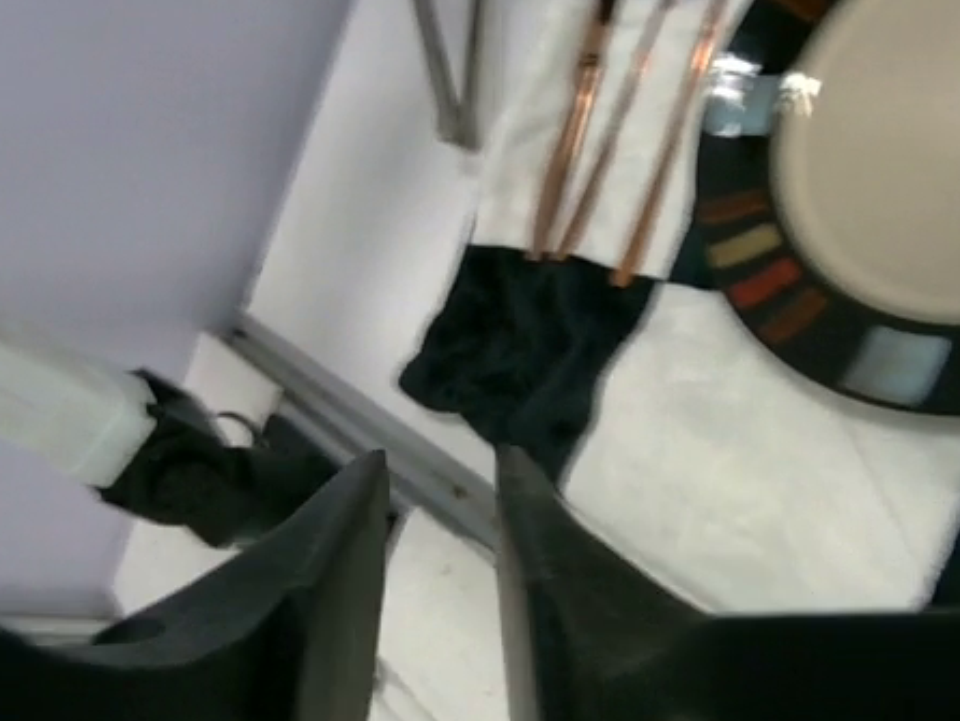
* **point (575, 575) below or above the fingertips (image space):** below
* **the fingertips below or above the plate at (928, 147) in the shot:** below
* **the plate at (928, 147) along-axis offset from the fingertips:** 7 inches
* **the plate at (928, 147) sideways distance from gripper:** 7 inches to the right
